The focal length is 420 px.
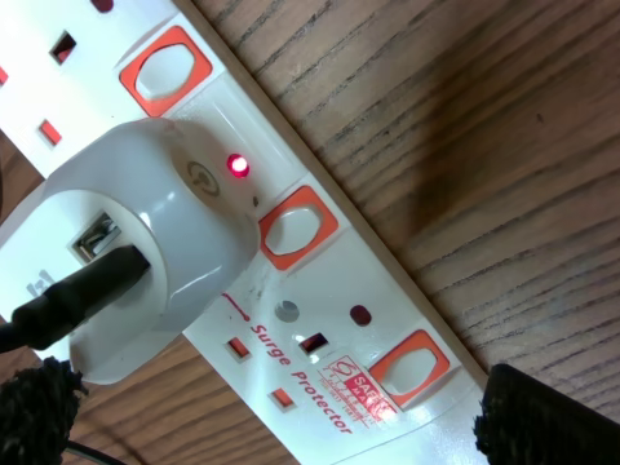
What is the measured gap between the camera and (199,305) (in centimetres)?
9.7

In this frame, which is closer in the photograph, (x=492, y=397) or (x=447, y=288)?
(x=492, y=397)

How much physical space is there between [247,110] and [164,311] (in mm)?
57

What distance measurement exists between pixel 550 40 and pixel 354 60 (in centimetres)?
5.1

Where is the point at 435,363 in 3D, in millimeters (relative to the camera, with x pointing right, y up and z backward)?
(37, -39, -127)

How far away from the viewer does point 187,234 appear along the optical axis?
0.09 meters

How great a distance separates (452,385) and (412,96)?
87mm

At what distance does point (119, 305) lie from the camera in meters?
0.09

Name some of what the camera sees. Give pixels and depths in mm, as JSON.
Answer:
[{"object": "orange switch", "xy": [289, 231], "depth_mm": 117}, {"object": "strip", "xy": [340, 297], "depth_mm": 122}, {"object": "small red light", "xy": [239, 164], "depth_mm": 113}]

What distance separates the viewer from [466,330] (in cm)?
14.6

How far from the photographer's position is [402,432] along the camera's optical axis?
0.437 feet

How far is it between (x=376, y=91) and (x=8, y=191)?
0.486 ft

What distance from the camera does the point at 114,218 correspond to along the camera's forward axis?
86mm

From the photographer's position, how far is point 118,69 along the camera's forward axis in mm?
111

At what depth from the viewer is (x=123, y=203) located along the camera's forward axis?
0.09m

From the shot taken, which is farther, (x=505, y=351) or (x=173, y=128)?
(x=505, y=351)

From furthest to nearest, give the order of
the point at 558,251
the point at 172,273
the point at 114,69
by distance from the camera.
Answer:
the point at 558,251, the point at 114,69, the point at 172,273

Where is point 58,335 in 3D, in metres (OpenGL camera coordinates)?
(-0.045, -0.018, -0.071)
